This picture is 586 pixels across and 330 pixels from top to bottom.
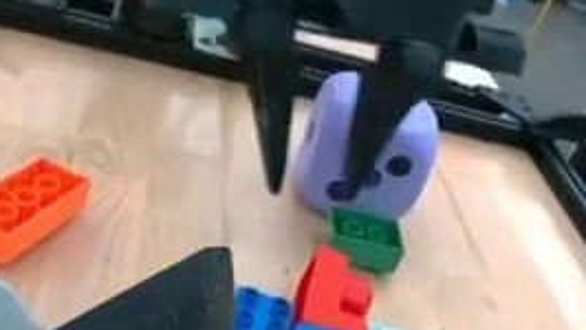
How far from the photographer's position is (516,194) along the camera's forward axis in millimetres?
598

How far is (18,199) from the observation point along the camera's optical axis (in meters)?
0.386

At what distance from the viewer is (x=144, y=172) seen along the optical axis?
46.8cm

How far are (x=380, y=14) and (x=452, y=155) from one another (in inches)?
14.41

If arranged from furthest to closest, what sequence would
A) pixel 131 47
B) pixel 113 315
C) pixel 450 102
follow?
1. pixel 450 102
2. pixel 131 47
3. pixel 113 315

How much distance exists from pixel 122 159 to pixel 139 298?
396mm

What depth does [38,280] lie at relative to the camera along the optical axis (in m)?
0.370

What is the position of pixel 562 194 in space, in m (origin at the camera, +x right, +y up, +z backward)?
(0.241, -0.027, -0.612)

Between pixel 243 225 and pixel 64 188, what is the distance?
0.107 m

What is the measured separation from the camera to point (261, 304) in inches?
14.42

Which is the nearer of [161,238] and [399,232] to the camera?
[161,238]

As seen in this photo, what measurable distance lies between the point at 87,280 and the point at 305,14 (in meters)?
0.177

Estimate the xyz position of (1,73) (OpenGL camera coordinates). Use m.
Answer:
(-0.197, 0.063, -0.511)

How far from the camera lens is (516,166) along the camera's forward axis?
64.8cm

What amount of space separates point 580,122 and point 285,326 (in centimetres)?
44.0

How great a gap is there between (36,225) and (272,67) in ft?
0.492

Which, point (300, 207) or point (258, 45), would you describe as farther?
point (300, 207)

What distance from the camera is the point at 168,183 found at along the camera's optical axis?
46.7cm

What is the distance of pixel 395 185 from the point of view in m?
0.465

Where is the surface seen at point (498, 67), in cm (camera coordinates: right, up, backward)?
(10.2, 4.8, -34.2)

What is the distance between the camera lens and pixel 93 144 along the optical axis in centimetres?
47.7

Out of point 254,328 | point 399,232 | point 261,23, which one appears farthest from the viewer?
point 399,232

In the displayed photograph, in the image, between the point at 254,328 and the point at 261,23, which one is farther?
the point at 254,328
